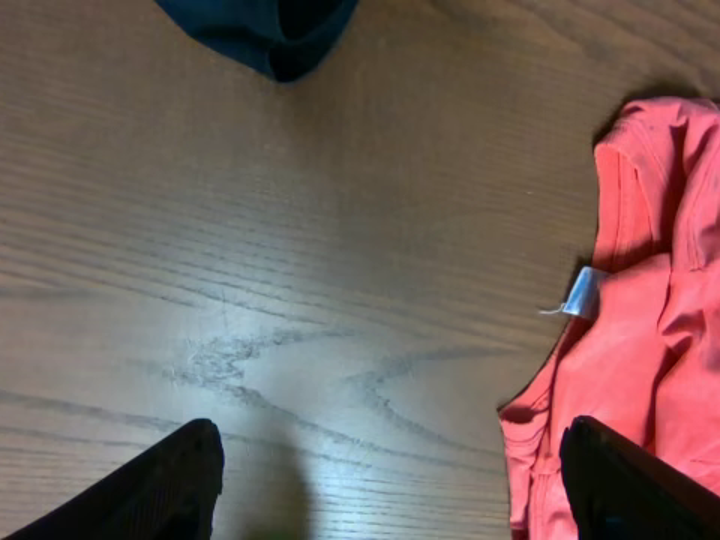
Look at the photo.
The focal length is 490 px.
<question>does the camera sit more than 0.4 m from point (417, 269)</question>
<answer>Nope</answer>
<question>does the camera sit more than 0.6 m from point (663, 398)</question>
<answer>Nope</answer>
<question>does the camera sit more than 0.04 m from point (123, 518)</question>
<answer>Yep</answer>
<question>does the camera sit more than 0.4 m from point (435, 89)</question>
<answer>Nope</answer>
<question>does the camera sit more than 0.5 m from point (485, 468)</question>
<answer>Nope</answer>
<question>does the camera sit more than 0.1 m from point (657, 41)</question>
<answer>Yep</answer>
